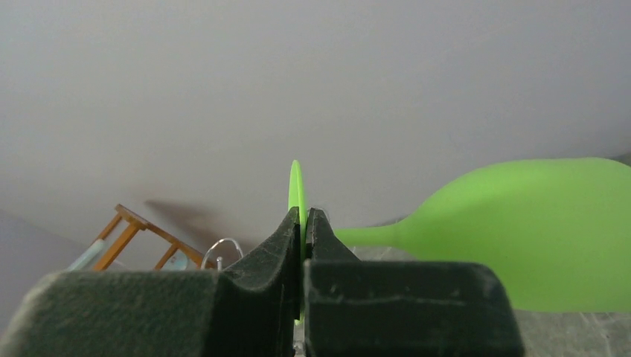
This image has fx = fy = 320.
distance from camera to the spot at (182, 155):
54.7 cm
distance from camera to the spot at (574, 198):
13.6 cm
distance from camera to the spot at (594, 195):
13.6 cm
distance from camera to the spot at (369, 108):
45.8 cm
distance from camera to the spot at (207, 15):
37.3 cm
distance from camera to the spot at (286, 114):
47.3 cm
